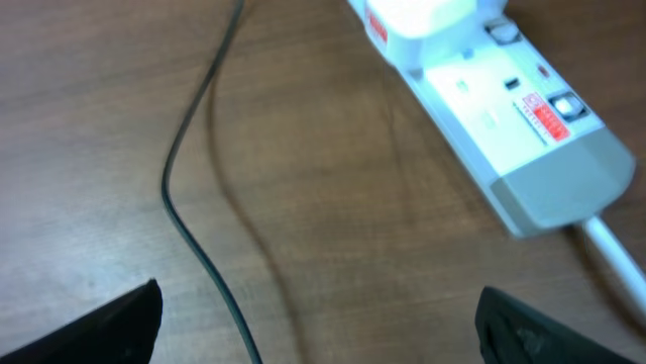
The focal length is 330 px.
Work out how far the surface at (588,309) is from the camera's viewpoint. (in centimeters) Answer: 15.6 cm
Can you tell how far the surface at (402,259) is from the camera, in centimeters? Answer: 17.2 cm
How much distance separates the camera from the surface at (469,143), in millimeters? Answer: 167 mm
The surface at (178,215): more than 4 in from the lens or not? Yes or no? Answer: yes
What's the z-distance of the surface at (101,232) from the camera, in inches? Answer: 7.7 in
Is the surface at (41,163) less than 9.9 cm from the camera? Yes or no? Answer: no
